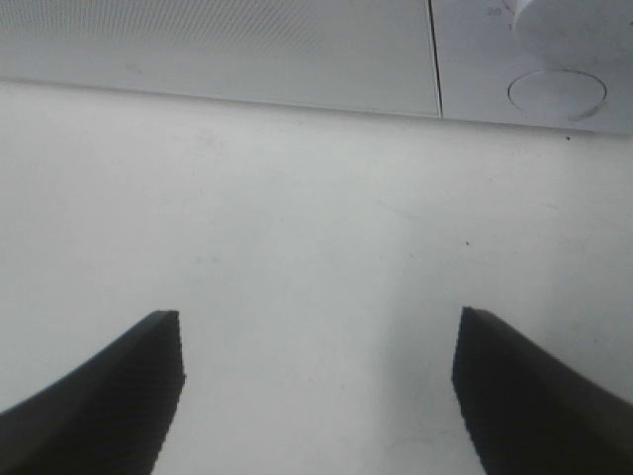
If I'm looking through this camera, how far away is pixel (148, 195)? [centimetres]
30.4 centimetres.
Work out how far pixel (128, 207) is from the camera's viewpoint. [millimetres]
306 millimetres.
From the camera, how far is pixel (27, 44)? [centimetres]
28.3 centimetres.
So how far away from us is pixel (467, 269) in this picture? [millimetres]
235 millimetres.
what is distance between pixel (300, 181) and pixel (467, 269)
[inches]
4.0 inches.
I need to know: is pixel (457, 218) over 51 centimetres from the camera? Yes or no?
No.
